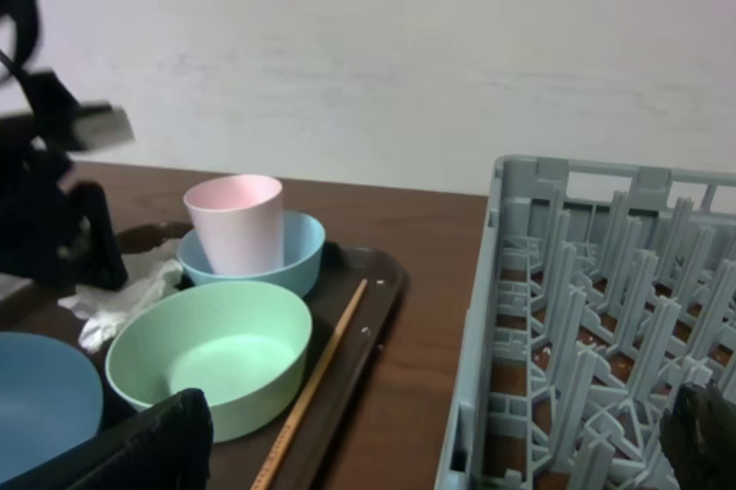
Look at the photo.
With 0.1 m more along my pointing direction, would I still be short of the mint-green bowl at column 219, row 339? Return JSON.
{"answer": true}
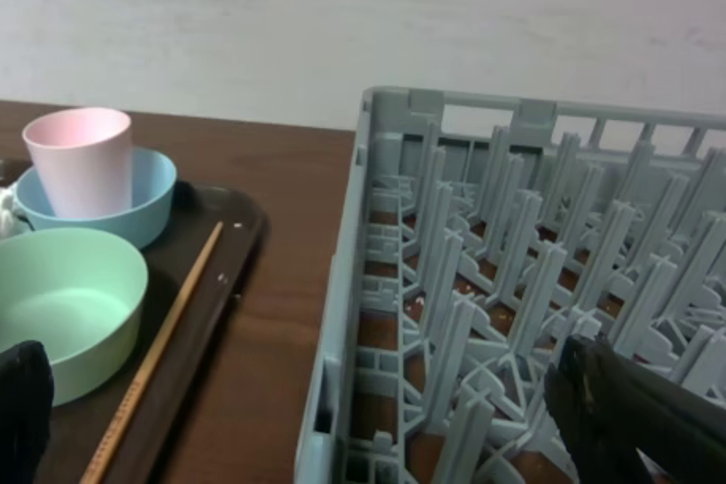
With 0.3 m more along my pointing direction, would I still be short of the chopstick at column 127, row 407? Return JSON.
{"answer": false}
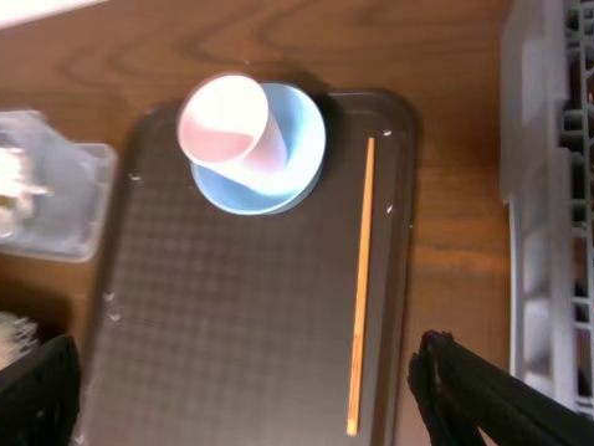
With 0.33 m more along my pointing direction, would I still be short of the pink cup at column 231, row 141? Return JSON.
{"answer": false}
